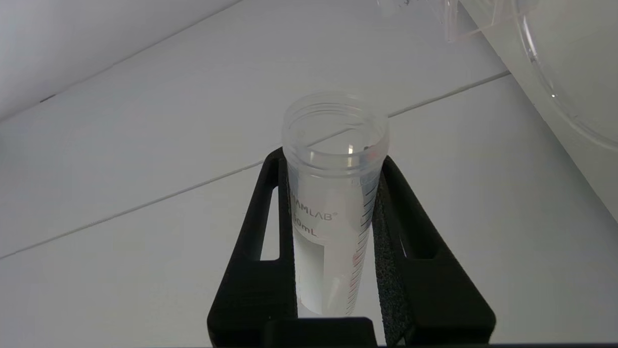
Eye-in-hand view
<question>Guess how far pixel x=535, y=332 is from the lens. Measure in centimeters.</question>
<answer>Approx. 28.4 centimeters.</answer>
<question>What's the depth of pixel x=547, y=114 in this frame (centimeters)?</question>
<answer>Approx. 34.6 centimeters.</answer>
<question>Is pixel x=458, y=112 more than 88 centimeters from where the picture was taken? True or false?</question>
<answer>False.</answer>
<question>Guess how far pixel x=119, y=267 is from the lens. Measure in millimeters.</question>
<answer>Approx. 494 millimeters.</answer>
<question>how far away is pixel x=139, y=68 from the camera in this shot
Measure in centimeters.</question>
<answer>Approx. 64.0 centimeters.</answer>
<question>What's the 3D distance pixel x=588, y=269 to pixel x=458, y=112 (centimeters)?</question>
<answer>Approx. 20.1 centimeters.</answer>
